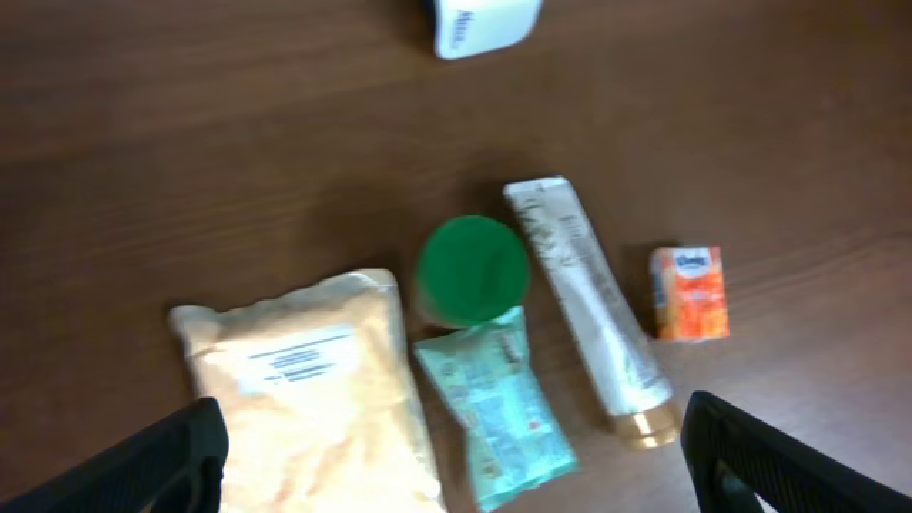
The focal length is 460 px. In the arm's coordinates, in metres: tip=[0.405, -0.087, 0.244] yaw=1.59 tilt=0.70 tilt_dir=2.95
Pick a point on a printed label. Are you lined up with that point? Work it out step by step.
Printed label: at (292, 358)
Where the gripper would land if lowered straight down: (396, 379)
Gap right in the image ≈ -0.070 m
Gap up in the image ≈ 0.013 m
Image right, in the arm's axes = (cos(yaw), sin(yaw)) = (cos(1.59), sin(1.59)) = (-0.019, 1.000)
Image up, in the arm's axes = (-sin(yaw), cos(yaw)) = (-1.000, -0.019)
Move = gap right × image right + gap up × image up = -0.070 × (-0.019, 1.000) + 0.013 × (-1.000, -0.019) = (-0.012, -0.070) m
New position = tip + move = (0.405, -0.087) + (-0.012, -0.070) = (0.393, -0.157) m
Distance to move = √((-0.012)² + (-0.070)²) = 0.071 m
Lined up (within 0.02 m)? 0.071 ≥ 0.02, so no
